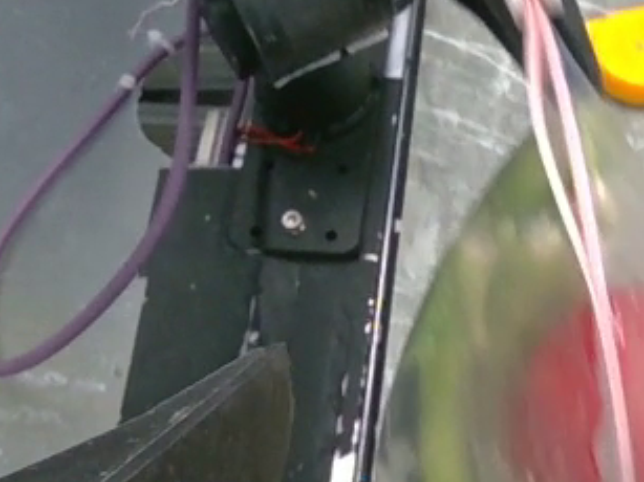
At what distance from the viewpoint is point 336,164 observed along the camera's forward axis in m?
0.509

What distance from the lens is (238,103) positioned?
21.03 inches

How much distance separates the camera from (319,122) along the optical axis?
19.93 inches

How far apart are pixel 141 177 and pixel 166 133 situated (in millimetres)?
29

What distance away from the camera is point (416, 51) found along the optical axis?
54.6cm

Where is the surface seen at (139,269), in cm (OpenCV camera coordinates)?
(-9.1, 1.5, 50.6)

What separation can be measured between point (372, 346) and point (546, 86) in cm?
30.0

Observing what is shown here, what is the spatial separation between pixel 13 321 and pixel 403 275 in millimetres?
200

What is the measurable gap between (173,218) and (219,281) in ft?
0.155

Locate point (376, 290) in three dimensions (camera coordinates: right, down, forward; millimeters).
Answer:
(30, 26, 484)

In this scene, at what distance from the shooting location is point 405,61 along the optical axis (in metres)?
0.543

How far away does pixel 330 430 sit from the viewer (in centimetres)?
45.5

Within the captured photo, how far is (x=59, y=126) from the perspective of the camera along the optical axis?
557mm

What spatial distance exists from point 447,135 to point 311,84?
8.9cm

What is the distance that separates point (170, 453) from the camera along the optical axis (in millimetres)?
104

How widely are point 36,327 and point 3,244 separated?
2.10 inches

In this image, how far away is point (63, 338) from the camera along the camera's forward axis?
1.627 ft

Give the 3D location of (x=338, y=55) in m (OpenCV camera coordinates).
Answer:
(0.010, -0.088, 0.439)
